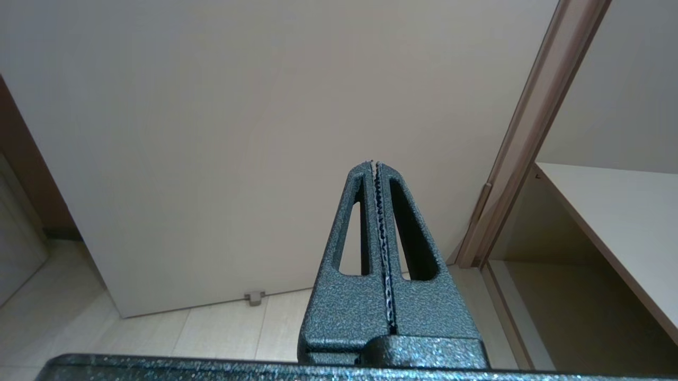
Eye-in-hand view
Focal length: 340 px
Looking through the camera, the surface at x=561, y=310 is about 82.6 centimeters away.
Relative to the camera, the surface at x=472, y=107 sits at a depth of 67.6 centimeters.
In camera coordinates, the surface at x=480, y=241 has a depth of 91.4 centimeters.
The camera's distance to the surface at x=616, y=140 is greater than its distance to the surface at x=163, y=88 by 16.5 centimeters.
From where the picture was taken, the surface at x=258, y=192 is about 68.0 centimeters away.
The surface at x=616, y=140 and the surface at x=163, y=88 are 85.9 centimeters apart.
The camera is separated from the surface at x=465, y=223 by 89.4 centimeters.
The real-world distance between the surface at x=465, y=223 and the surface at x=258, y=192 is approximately 54.4 centimeters.
